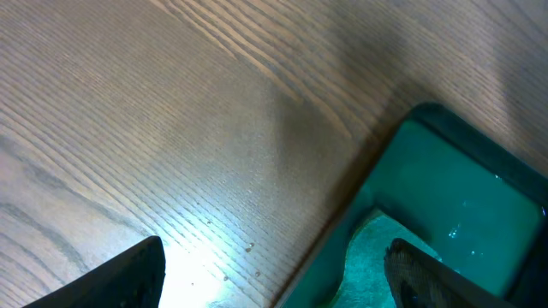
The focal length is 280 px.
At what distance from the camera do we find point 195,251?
0.257 meters

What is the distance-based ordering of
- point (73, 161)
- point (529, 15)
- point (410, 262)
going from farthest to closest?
point (529, 15)
point (73, 161)
point (410, 262)

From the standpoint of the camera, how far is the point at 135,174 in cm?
26.0

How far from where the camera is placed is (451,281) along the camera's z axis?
0.065 metres

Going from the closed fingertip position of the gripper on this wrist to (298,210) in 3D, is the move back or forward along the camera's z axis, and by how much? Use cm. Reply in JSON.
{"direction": "forward", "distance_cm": 16.8}

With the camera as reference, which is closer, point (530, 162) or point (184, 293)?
point (184, 293)

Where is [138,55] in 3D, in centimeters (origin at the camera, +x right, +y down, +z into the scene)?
(-13.3, -9.6, 26.8)

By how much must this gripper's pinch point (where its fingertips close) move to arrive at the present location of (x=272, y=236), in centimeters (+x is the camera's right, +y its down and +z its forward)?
(-0.2, 4.3, 16.5)

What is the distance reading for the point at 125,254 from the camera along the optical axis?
77mm

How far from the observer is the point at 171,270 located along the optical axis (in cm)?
25.5

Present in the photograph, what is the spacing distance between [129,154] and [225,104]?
0.332ft

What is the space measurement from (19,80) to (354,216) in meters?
0.343

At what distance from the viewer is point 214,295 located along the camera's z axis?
254mm

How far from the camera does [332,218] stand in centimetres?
26.4

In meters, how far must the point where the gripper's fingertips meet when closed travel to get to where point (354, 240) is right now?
0.162

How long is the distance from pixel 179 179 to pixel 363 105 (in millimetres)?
191

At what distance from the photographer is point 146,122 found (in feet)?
0.865

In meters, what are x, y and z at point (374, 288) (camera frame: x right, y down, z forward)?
(0.083, 0.113, 0.233)

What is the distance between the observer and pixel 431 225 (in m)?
0.264

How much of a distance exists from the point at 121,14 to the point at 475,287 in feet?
1.091

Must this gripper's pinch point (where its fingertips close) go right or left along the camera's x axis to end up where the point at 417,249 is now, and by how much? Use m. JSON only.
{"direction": "right", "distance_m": 0.043}

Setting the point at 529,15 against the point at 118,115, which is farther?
the point at 529,15

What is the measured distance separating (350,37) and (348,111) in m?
0.076

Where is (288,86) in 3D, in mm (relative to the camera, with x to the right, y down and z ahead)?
(13, -66, 272)

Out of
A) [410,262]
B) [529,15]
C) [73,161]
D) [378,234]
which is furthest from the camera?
[529,15]

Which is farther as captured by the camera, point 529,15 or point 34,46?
point 529,15

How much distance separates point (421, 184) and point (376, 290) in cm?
10.7
